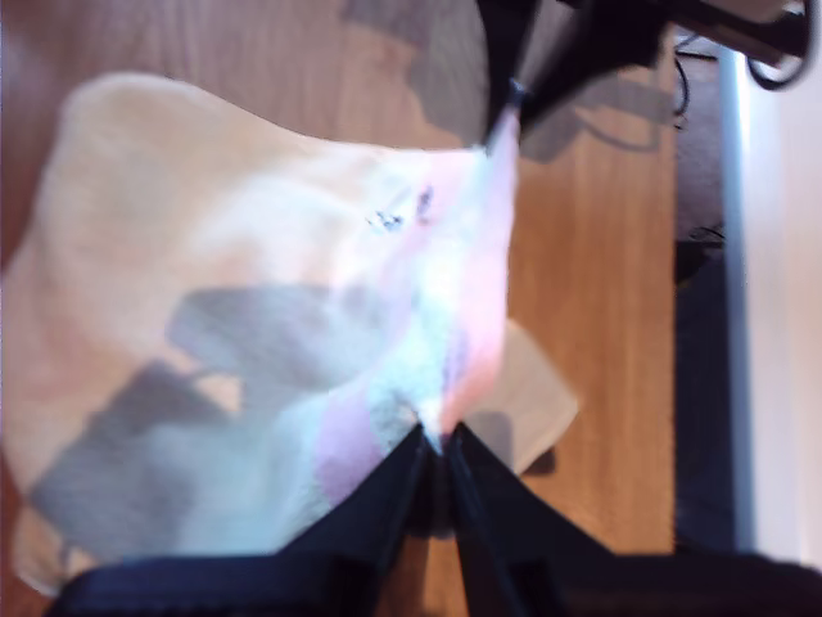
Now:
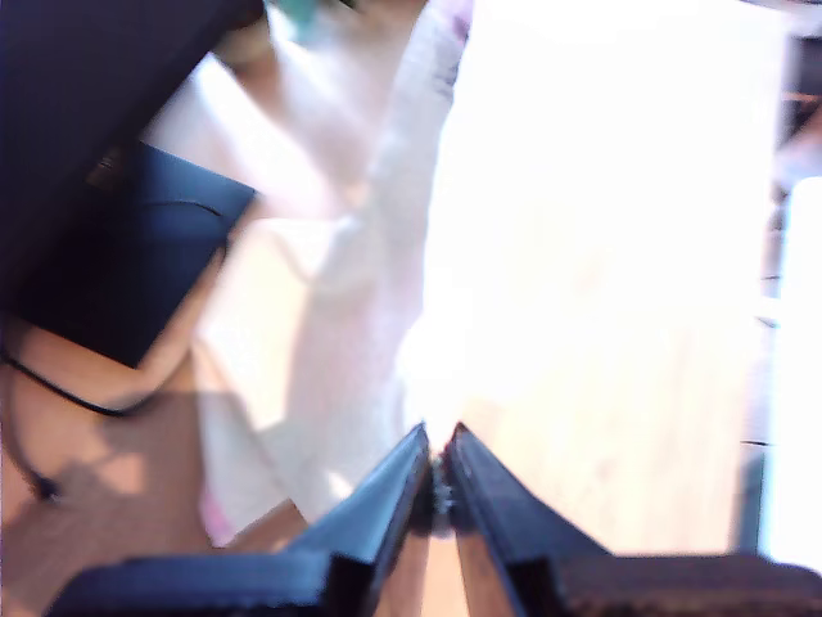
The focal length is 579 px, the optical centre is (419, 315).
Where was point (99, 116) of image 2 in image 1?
out of view
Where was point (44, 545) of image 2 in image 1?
out of view
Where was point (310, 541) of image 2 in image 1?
on the gripper
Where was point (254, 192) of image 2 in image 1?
out of view
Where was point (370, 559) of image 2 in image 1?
on the gripper
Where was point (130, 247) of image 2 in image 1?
out of view
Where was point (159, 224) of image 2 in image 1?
out of view
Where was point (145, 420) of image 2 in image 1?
out of view
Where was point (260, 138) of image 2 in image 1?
out of view
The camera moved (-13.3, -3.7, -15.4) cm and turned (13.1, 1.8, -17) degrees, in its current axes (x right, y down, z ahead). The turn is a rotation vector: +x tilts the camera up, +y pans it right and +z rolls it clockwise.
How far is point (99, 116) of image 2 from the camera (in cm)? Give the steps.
Same point in image 1: out of view, so can't triangulate
Estimated depth ≈ 35.9 cm
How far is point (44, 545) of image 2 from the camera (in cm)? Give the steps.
Same point in image 1: out of view, so can't triangulate
Estimated depth ≈ 38.4 cm
